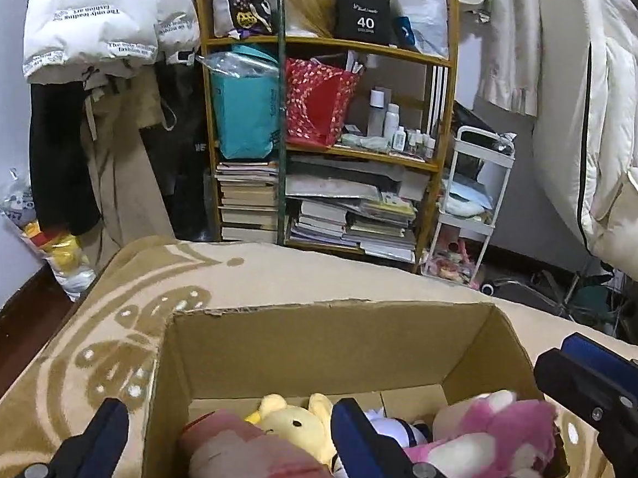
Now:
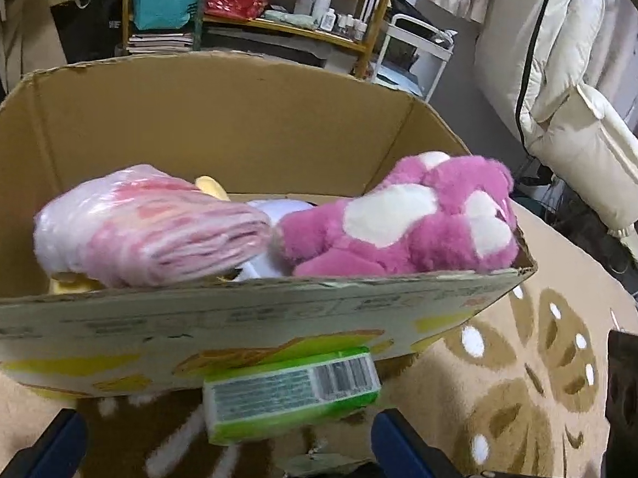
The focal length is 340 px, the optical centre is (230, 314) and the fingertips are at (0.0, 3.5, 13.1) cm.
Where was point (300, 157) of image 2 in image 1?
[394, 367]
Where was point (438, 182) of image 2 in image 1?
[498, 432]
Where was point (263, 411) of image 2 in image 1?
out of view
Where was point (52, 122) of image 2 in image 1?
[188, 350]
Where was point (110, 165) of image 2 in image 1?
[235, 382]
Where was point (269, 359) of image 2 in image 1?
out of view
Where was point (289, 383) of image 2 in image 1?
out of view
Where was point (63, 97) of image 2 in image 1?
[198, 333]
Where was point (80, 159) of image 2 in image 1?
[210, 377]
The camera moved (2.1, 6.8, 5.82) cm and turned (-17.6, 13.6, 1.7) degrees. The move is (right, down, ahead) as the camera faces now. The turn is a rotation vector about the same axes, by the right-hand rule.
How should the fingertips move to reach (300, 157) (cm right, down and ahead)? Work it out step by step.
Same point in image 1: (394, 367)
Lens distortion: too large to triangulate
Depth ~ 21.6 cm
Right of the camera ~ 5.0 cm
Down from the camera ~ -11.0 cm
Offset = (right, down, depth) - fingertips = (5.0, -11.0, 21.6) - (0.0, 3.5, 13.1) = (5.0, -14.5, 8.5) cm
Between the fingers? no
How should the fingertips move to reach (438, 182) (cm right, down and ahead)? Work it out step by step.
Same point in image 1: (498, 432)
Lens distortion: too large to triangulate
Depth ~ 11.3 cm
Right of the camera ~ 8.6 cm
Down from the camera ~ -5.4 cm
Offset = (right, down, depth) - fingertips = (8.6, -5.4, 11.3) - (0.0, 3.5, 13.1) = (8.6, -8.9, -1.8) cm
Between the fingers? no
